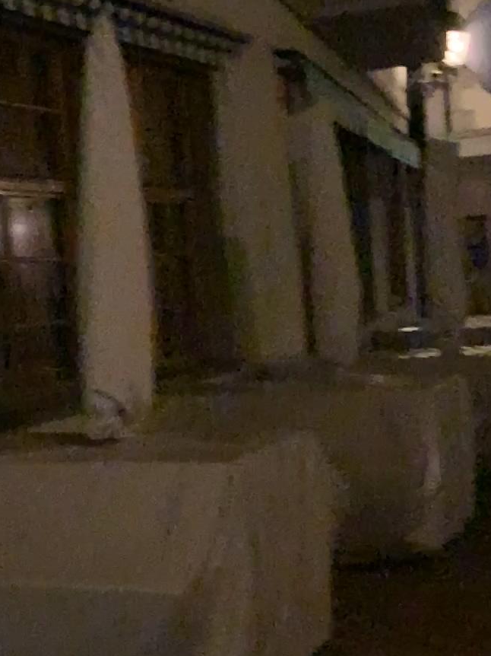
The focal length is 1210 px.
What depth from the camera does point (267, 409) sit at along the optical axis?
4849 mm

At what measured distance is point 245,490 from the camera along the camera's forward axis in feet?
13.1

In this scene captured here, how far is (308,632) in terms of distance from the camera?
455cm

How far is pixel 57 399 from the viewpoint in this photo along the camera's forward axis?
4.84 m

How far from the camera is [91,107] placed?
4224 millimetres

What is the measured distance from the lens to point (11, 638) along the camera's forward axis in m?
3.74

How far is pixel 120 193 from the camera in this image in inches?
169

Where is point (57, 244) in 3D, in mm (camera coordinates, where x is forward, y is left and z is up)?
(4284, 667, 294)

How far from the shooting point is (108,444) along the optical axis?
13.9 feet

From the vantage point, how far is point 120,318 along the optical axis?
4380 mm
